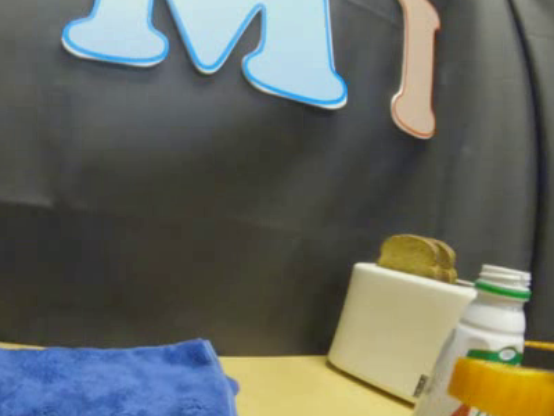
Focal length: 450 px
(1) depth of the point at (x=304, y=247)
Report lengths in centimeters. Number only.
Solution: 62.7
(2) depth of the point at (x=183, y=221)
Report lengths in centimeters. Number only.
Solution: 54.0
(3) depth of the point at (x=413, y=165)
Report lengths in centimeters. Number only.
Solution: 71.4
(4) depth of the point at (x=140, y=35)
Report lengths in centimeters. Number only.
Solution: 49.6
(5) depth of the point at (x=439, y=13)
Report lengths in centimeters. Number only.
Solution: 75.5
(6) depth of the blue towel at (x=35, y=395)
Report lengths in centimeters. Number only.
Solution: 30.3
